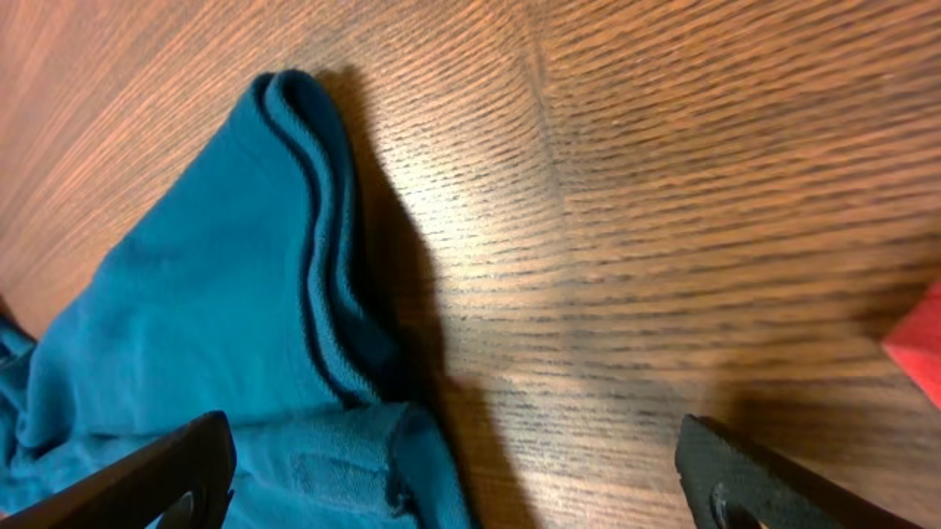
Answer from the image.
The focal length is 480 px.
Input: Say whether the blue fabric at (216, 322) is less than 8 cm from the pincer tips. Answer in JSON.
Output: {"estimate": false}
